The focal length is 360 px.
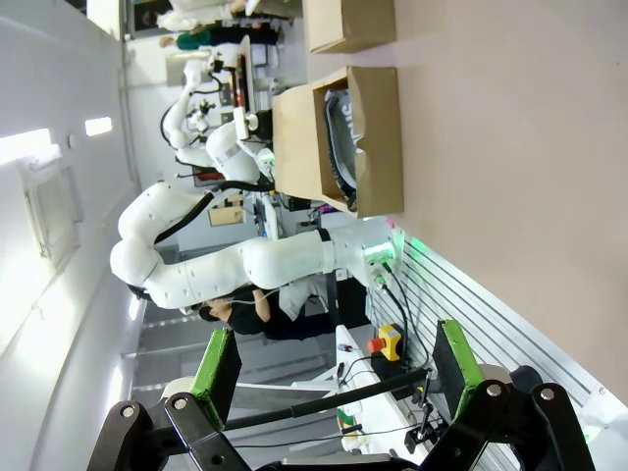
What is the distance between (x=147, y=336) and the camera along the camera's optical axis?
409.4cm

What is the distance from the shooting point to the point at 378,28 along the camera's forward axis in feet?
1.56

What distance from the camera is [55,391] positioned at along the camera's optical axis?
6.406 ft

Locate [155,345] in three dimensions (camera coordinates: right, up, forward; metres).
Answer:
(-1.927, -1.254, 3.927)

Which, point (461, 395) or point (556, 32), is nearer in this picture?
point (461, 395)

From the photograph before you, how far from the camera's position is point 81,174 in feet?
10.26

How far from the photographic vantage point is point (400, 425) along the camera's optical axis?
2.629 ft

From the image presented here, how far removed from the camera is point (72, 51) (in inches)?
109.52

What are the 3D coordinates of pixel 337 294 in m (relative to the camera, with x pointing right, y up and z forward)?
(0.147, -0.349, 2.357)

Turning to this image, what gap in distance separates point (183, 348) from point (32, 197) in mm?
2517

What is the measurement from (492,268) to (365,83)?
32.7 cm

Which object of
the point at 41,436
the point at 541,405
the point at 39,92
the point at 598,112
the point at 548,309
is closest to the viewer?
the point at 541,405

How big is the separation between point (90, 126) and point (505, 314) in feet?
14.23

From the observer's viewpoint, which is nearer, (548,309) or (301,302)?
(548,309)

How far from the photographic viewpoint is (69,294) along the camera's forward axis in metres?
2.49

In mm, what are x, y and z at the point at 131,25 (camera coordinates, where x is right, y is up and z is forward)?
(-2932, 3484, 4472)

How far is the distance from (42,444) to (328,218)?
2583 millimetres

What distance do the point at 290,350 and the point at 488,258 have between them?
11.504 ft

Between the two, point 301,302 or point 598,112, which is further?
point 301,302

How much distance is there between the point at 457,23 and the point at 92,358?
3530 millimetres

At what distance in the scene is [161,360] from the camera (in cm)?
368.8

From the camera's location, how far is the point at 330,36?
0.52 meters

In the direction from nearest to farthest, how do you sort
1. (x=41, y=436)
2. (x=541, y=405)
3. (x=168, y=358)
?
(x=541, y=405), (x=41, y=436), (x=168, y=358)
